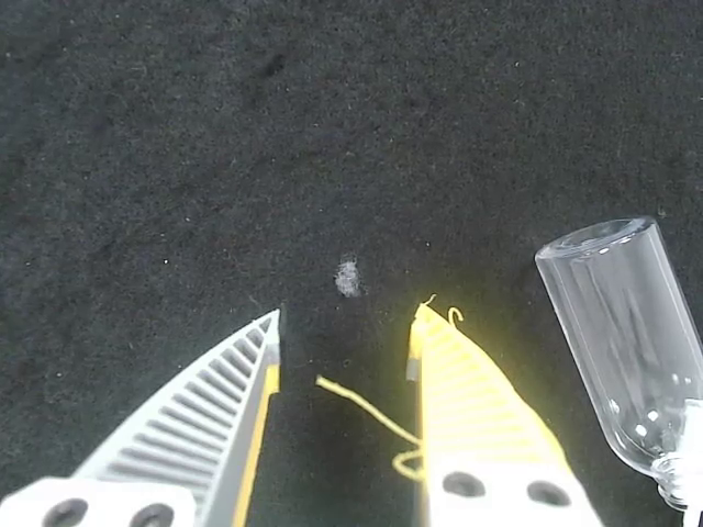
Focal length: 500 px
What distance is there between the point at (x=375, y=325) and the point at (x=355, y=79) (metres)?
0.089 meters
Between the point at (x=149, y=419) and the point at (x=423, y=250), what's the distance (metres)?
0.119 meters
Which one is more distant from the lens: the point at (x=185, y=414) or the point at (x=355, y=79)?
The point at (x=355, y=79)
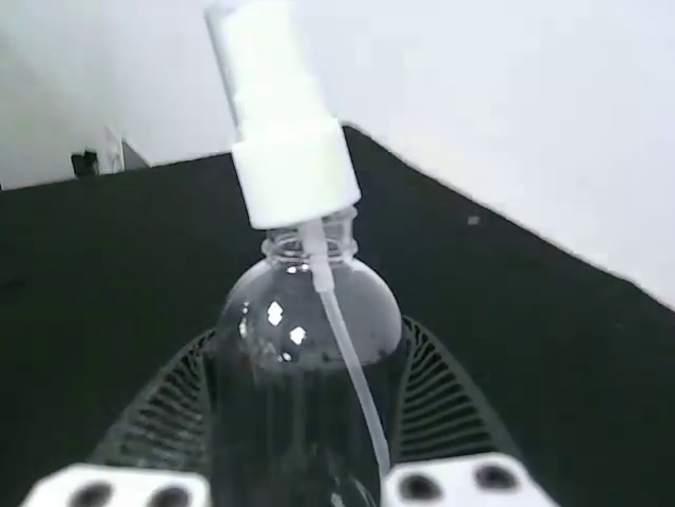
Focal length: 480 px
What distance is there between the point at (x=525, y=22) and the point at (x=69, y=379) (metres)?
0.364 meters
Between the point at (x=612, y=278) and the point at (x=16, y=244), what's the distance (metres)?
0.376 meters
Which one is more distant from the lens: the point at (x=525, y=22) or the point at (x=560, y=449)?
The point at (x=525, y=22)
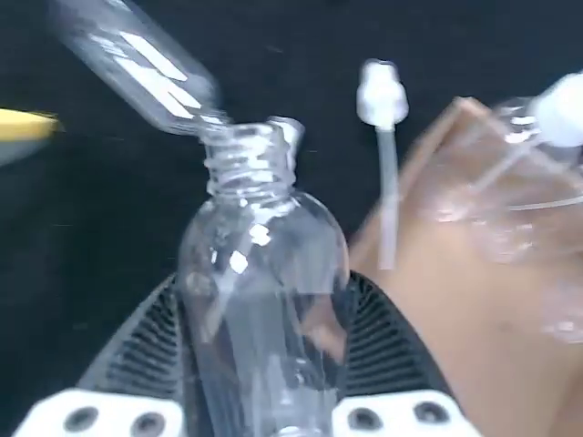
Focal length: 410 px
What distance is there between the point at (x=127, y=115) and the point at (x=410, y=404) (metres)?
0.227 meters
Between the point at (x=123, y=117) and the point at (x=392, y=210), what's the distance (metres)?
0.171 meters
Which one is more distant from the lens: the point at (x=105, y=374) or the point at (x=542, y=398)?
The point at (x=542, y=398)
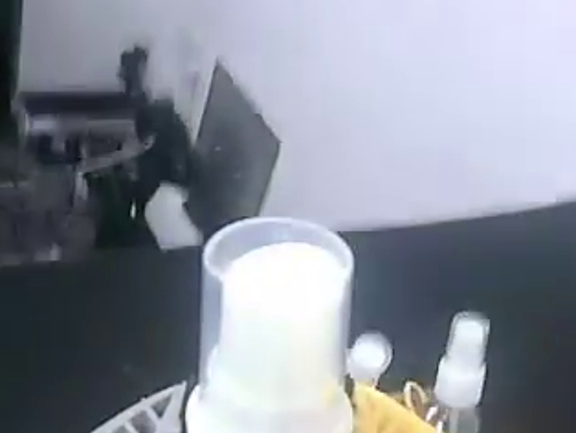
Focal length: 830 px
What distance is there between the point at (x=538, y=303) and the point at (x=514, y=432) (metres)?
0.148 meters
Between the point at (x=378, y=118) and the point at (x=276, y=44), what's the distance (metres)?
0.278 meters
Which one is more distant from the lens: the point at (x=15, y=175) or the point at (x=276, y=44)?
The point at (x=15, y=175)
